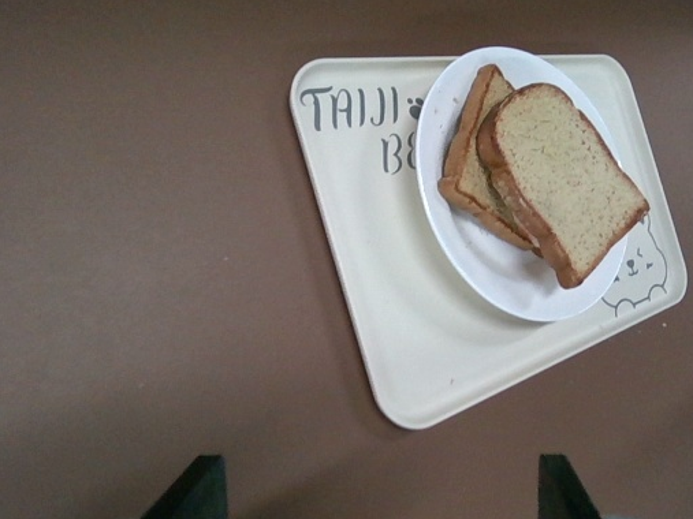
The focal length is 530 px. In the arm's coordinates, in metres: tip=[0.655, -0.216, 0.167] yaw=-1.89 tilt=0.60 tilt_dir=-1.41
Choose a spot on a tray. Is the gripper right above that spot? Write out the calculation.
Tray: pixel (386, 287)
Where the gripper would land: (246, 416)
Gap right in the image ~ 0.094 m
Gap up in the image ~ 0.083 m
Image right, in the arm's axes = (cos(yaw), sin(yaw)) = (cos(-1.89), sin(-1.89)) = (-0.314, -0.949)
Image up, in the arm's axes = (-sin(yaw), cos(yaw)) = (0.949, -0.314)
Move = gap right * image right + gap up * image up = 0.094 * (-0.314, -0.949) + 0.083 * (0.949, -0.314) = (0.049, -0.115) m
Target = tip + move = (0.655, -0.216) + (0.049, -0.115) = (0.704, -0.331) m
Length of the move = sqrt(0.049**2 + (-0.115)**2) = 0.125 m
Lined up (within 0.02 m)? 0.125 >= 0.02, so no
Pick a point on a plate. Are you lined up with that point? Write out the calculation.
Plate: pixel (476, 253)
Where the gripper would land: (246, 416)
Gap right in the image ~ 0.171 m
Gap up in the image ~ 0.113 m
Image right, in the arm's axes = (cos(yaw), sin(yaw)) = (cos(-1.89), sin(-1.89)) = (-0.314, -0.949)
Image up, in the arm's axes = (-sin(yaw), cos(yaw)) = (0.949, -0.314)
Move = gap right * image right + gap up * image up = 0.171 * (-0.314, -0.949) + 0.113 * (0.949, -0.314) = (0.054, -0.198) m
Target = tip + move = (0.655, -0.216) + (0.054, -0.198) = (0.709, -0.414) m
Length of the move = sqrt(0.054**2 + (-0.198)**2) = 0.205 m
Lined up (within 0.02 m)? 0.205 >= 0.02, so no
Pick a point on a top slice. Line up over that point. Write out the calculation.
Top slice: pixel (562, 179)
Where the gripper would land: (246, 416)
Gap right in the image ~ 0.212 m
Gap up in the image ~ 0.164 m
Image right, in the arm's axes = (cos(yaw), sin(yaw)) = (cos(-1.89), sin(-1.89)) = (-0.314, -0.949)
Image up, in the arm's axes = (-sin(yaw), cos(yaw)) = (0.949, -0.314)
Move = gap right * image right + gap up * image up = 0.212 * (-0.314, -0.949) + 0.164 * (0.949, -0.314) = (0.089, -0.253) m
Target = tip + move = (0.655, -0.216) + (0.089, -0.253) = (0.744, -0.469) m
Length of the move = sqrt(0.089**2 + (-0.253)**2) = 0.268 m
Lined up to begin with (within 0.02 m)? 0.268 >= 0.02, so no
